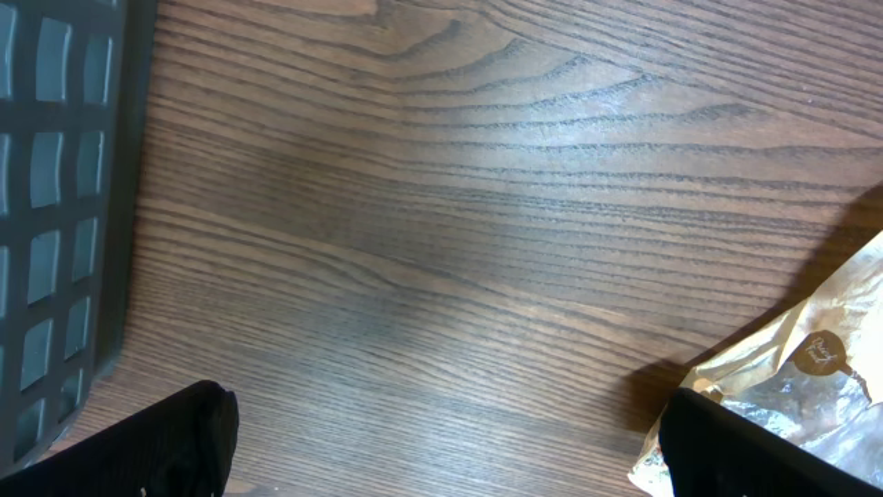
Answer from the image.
What's the camera's distance to the grey basket @ 55,207?
Answer:
about 16.1 cm
Vertically, in the gripper's view, how far is the grey basket @ 55,207 from the jaws' center line?
Answer:
up by 1.5 cm
How far sideways must you move the gripper to be aligned with the grey basket @ 55,207?
Answer:
left by 14.1 cm
